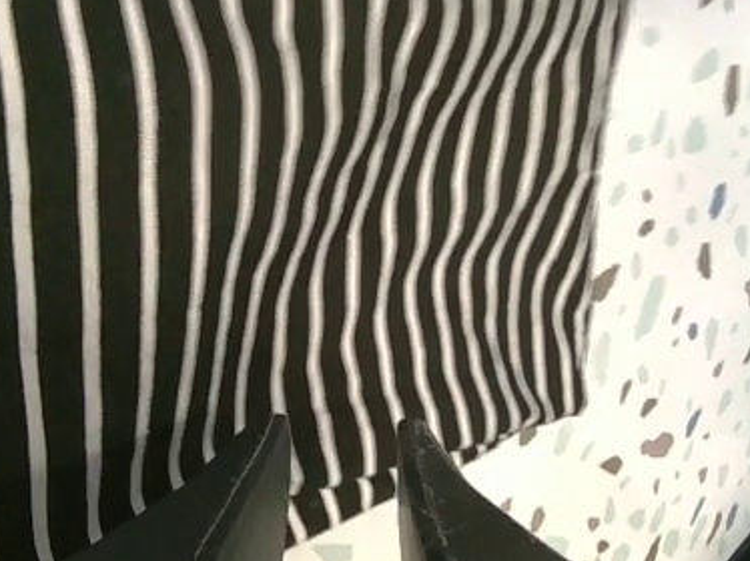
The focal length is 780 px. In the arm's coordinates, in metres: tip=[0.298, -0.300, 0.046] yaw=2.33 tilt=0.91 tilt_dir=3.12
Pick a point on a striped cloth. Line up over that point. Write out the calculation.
Striped cloth: at (181, 127)
Where the gripper would land: (246, 388)
Offset right in the picture: about -0.014 m
Offset up in the picture: about 0.056 m
Picture right, in the arm's axes = (cos(yaw), sin(yaw)) = (cos(2.33), sin(2.33)) = (-0.688, 0.725)
Picture up, in the arm's axes = (-sin(yaw), cos(yaw)) = (-0.725, -0.688)
Move = offset right * picture right + offset up * picture up = -0.014 * (-0.688, 0.725) + 0.056 * (-0.725, -0.688) = (-0.031, -0.049) m
New position = tip + move = (0.298, -0.300) + (-0.031, -0.049) = (0.267, -0.349) m
Distance to move = sqrt((-0.031)^2 + (-0.049)^2) = 0.058 m
Lined up already (within 0.02 m)? 0.058 >= 0.02, so no
